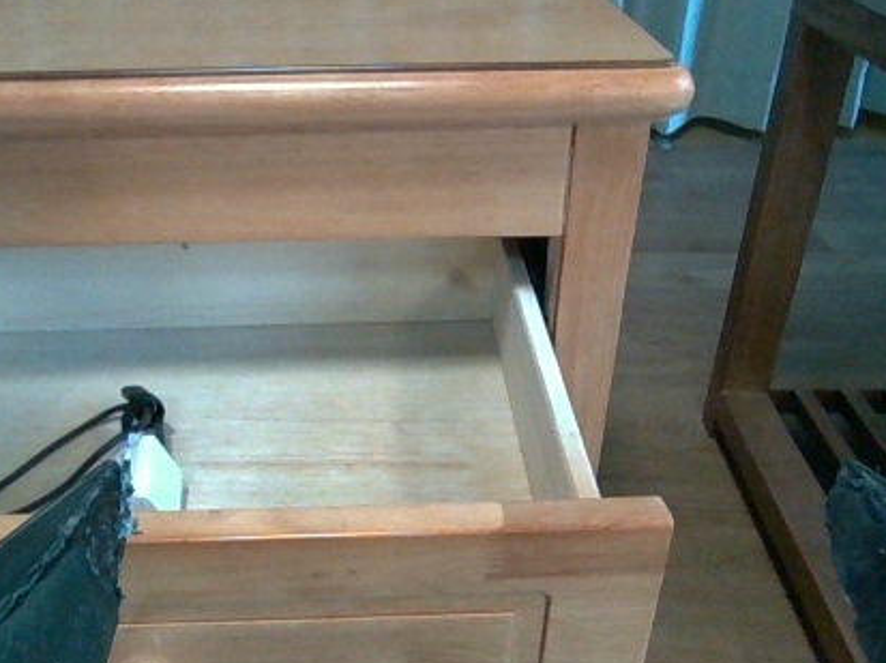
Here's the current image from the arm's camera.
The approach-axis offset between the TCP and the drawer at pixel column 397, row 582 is 4.9 inches.
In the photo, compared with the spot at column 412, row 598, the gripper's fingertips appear higher.
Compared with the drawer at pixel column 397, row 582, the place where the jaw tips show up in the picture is higher.
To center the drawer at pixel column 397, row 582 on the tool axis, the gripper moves 0.2 inches to the left and 6.3 inches down.
